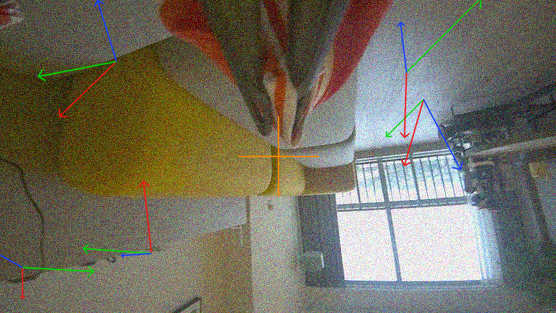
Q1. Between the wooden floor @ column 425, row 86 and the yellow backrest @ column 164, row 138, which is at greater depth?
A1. The wooden floor

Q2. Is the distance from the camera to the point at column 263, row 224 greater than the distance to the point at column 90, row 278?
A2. Yes

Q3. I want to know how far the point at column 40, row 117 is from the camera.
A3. 0.61 m

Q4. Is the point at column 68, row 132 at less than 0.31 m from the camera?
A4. No

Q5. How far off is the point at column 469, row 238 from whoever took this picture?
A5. 3.10 m

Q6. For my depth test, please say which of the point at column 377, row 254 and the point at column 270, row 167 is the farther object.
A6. The point at column 377, row 254

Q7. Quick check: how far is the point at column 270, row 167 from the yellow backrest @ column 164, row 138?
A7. 0.97 m

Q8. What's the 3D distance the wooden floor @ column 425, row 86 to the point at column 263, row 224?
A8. 1.81 m

